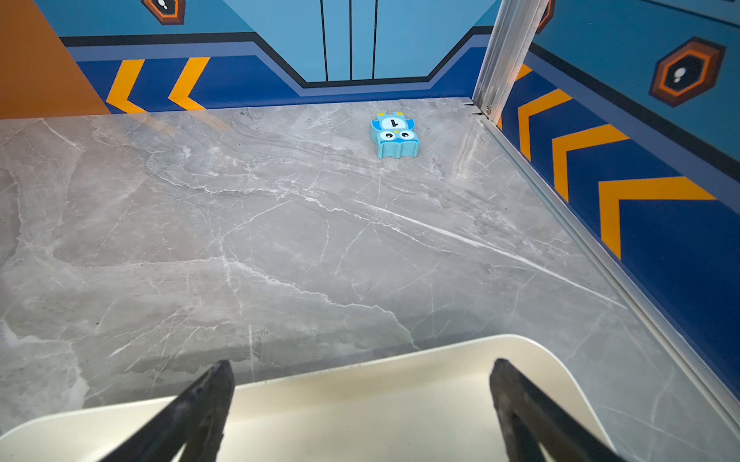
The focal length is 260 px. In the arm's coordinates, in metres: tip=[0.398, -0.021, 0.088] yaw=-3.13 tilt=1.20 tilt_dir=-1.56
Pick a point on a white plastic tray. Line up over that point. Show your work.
White plastic tray: pixel (409, 406)
Going straight down, the gripper lands at: (361, 411)
Error right in the image ≈ 0.029 m
Error up in the image ≈ 0.003 m
Image right, in the arm's axes = (cos(yaw), sin(yaw)) = (cos(-3.13), sin(-3.13)) = (-1.000, -0.012)
Image up, in the arm's axes = (-sin(yaw), cos(yaw)) = (0.012, -1.000)
Move = error right * image right + error up * image up = 0.029 * (-1.000, -0.012) + 0.003 * (0.012, -1.000) = (-0.029, -0.003) m
New position = tip + move = (0.398, -0.021) + (-0.029, -0.003) = (0.369, -0.024) m
Distance to move = sqrt((-0.029)^2 + (-0.003)^2) = 0.029 m
Lined up before the move (within 0.02 m)? 0.029 >= 0.02, so no
